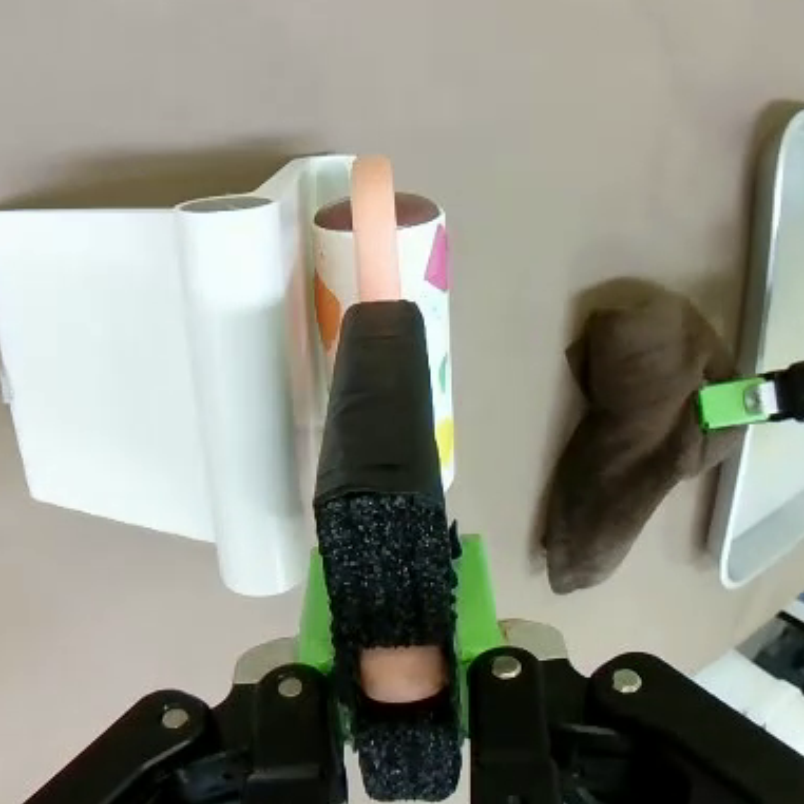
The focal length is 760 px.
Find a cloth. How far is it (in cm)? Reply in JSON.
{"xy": [644, 351], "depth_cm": 37.6}
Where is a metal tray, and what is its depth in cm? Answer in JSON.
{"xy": [794, 473], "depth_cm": 61.3}
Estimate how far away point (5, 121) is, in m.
0.211
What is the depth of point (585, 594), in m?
0.476
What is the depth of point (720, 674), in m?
0.807
